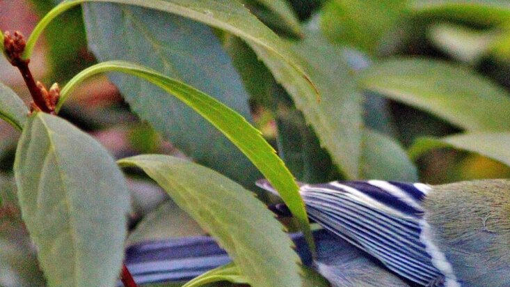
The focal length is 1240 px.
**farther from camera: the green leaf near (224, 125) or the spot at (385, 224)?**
spot at (385, 224)

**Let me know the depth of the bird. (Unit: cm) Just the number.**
29.6

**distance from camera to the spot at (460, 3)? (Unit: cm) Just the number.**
36.5

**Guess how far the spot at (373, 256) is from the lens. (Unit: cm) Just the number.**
30.0

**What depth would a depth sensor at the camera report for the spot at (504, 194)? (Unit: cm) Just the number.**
30.6

